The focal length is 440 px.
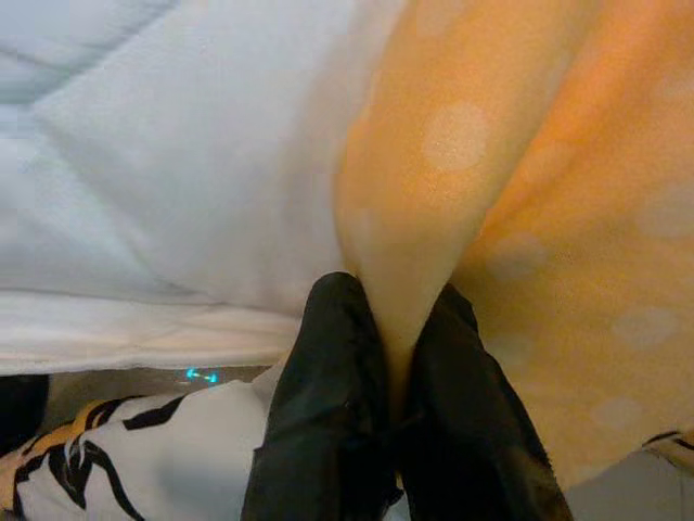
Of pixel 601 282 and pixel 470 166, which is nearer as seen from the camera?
pixel 470 166

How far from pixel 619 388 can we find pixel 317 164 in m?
0.079

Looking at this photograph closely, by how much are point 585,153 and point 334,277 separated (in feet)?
0.157

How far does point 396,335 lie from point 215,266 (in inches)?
2.68

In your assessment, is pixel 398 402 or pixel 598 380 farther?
pixel 598 380

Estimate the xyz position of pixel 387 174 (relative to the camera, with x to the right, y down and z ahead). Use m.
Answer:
(0.006, -0.013, 0.067)

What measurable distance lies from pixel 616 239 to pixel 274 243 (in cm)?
7.2

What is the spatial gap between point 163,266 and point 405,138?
0.086 metres

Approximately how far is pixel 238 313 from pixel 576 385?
0.088 m

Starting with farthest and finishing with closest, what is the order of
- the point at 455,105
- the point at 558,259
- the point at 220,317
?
the point at 220,317 → the point at 558,259 → the point at 455,105

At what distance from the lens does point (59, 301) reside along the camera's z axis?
0.139 meters

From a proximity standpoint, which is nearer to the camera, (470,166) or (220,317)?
(470,166)

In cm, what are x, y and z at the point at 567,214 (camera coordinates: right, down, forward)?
(3.9, -0.8, 7.8)

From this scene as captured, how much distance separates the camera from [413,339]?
0.066 metres

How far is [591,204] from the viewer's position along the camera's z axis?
77 mm

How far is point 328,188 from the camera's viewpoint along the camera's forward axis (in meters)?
0.095

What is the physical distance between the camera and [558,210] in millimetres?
78

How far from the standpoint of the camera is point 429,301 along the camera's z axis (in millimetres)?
65

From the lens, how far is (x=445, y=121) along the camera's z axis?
0.204ft

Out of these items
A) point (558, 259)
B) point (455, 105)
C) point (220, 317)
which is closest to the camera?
point (455, 105)

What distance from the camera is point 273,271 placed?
113 millimetres

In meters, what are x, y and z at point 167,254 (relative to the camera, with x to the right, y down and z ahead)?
(-0.049, -0.001, 0.120)

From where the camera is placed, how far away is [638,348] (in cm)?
8.7
